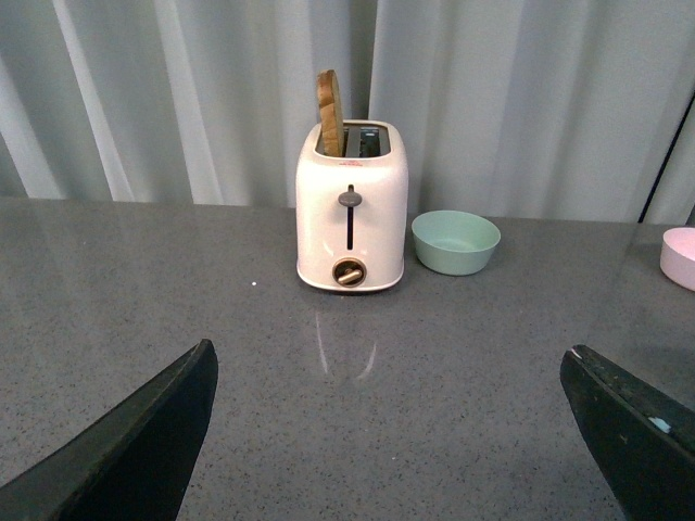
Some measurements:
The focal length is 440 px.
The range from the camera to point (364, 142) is 0.555 metres.
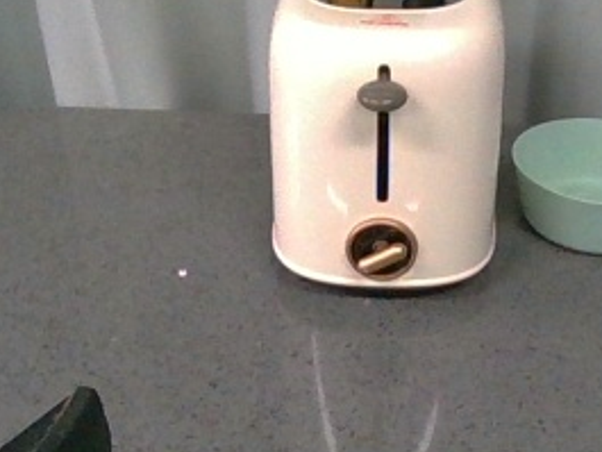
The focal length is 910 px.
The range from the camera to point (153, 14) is 0.739 metres.
